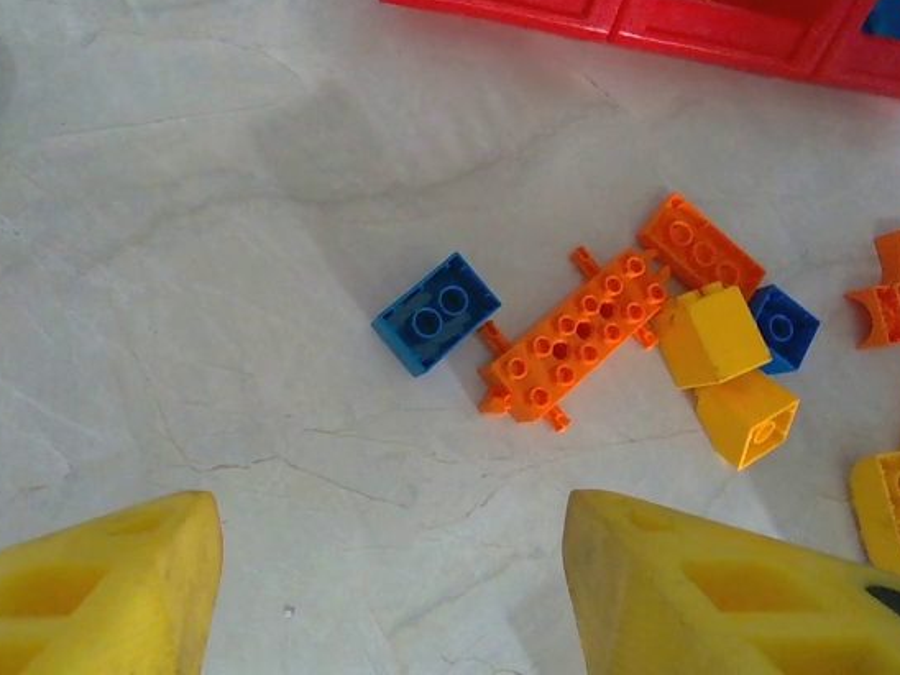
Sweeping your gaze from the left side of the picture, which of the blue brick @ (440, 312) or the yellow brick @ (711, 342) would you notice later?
The yellow brick.
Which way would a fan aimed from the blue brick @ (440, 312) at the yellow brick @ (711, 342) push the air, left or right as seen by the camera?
Right.
